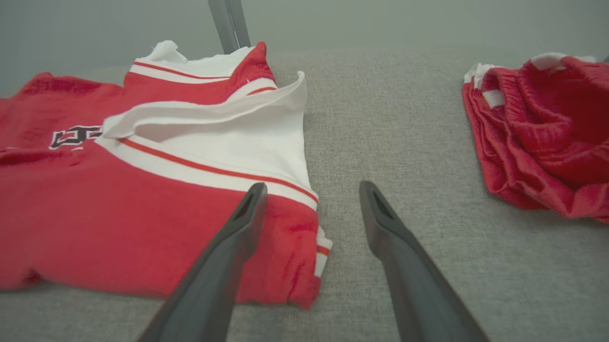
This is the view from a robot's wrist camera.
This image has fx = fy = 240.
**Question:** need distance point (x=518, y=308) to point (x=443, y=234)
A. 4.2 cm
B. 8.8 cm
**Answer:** A

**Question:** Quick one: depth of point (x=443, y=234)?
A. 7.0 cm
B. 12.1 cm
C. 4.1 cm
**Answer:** B

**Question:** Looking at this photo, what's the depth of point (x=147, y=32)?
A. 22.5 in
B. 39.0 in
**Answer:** A

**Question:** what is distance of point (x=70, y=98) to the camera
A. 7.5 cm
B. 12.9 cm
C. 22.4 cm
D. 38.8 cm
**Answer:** C

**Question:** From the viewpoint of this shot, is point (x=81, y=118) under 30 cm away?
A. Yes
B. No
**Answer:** A

